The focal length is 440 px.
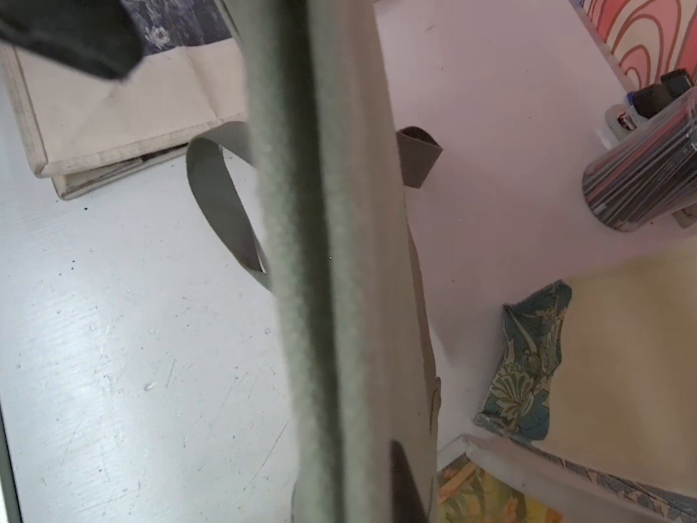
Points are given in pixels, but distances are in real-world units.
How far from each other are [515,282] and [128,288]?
35.9 centimetres

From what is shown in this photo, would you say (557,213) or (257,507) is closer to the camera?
(257,507)

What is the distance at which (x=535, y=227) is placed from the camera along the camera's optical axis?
45.3 centimetres

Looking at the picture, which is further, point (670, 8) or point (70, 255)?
point (670, 8)

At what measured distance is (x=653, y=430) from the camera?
224mm

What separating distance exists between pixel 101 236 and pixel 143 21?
211 mm

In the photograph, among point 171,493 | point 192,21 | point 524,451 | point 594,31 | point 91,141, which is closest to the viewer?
point 524,451

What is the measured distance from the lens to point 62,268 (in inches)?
15.37

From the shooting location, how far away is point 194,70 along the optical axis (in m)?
0.438

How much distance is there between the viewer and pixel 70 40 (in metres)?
0.066

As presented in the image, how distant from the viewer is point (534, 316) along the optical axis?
374 millimetres

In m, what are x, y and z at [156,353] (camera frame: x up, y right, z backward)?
(-0.070, -0.158, -0.383)

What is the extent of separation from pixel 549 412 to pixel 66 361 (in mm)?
375

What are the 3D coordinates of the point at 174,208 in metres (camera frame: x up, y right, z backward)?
(0.047, -0.159, -0.412)

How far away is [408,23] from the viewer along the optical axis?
1.624 ft

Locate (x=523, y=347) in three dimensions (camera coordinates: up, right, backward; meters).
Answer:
(-0.068, 0.152, -0.379)

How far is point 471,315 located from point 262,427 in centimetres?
20.9

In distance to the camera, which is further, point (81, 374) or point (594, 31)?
point (594, 31)

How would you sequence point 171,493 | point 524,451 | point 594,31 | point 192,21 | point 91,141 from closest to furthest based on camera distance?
point 524,451 < point 171,493 < point 91,141 < point 192,21 < point 594,31

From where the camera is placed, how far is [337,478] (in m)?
0.066

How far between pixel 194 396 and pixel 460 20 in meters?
0.475

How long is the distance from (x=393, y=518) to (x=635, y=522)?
17.8 cm

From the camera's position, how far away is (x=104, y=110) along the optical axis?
1.327 ft
